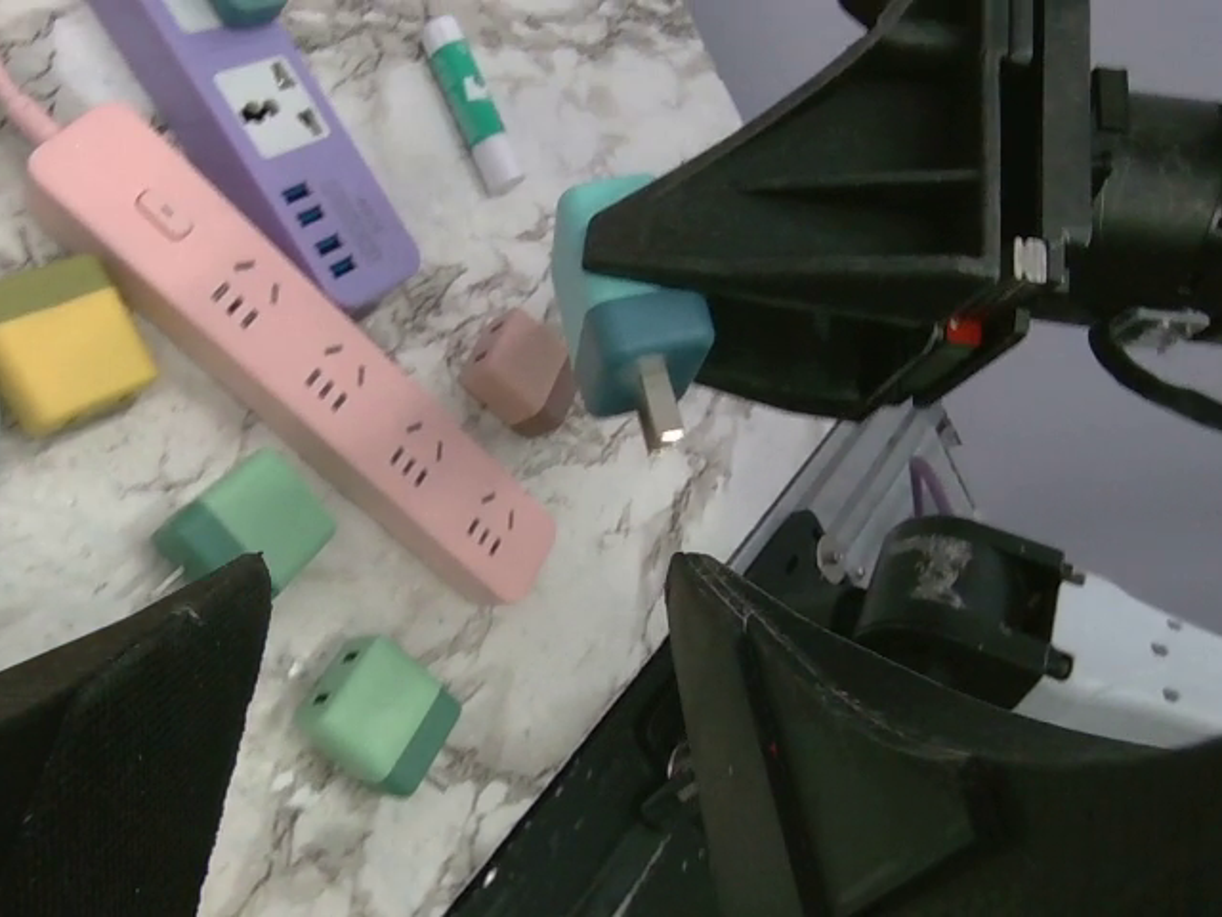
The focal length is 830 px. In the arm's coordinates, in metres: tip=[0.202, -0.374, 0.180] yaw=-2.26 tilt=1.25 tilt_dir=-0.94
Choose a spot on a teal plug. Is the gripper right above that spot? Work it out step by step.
Teal plug: pixel (379, 715)
Going straight down, the gripper lands at: (178, 639)
Gap right in the image ≈ 0.063 m
Gap up in the image ≈ -0.025 m
Image right, in the arm's axes = (cos(yaw), sin(yaw)) = (cos(-2.26), sin(-2.26)) = (-0.636, -0.772)
Image up, in the arm's axes = (-sin(yaw), cos(yaw)) = (0.772, -0.636)
Move = gap right × image right + gap up × image up = 0.063 × (-0.636, -0.772) + (-0.025) × (0.772, -0.636) = (-0.059, -0.033) m
Target = tip + move = (0.202, -0.374) + (-0.059, -0.033) = (0.143, -0.407) m
Distance to move = √((-0.059)² + (-0.033)²) = 0.068 m
Lined up (within 0.02 m)? 0.068 ≥ 0.02, so no
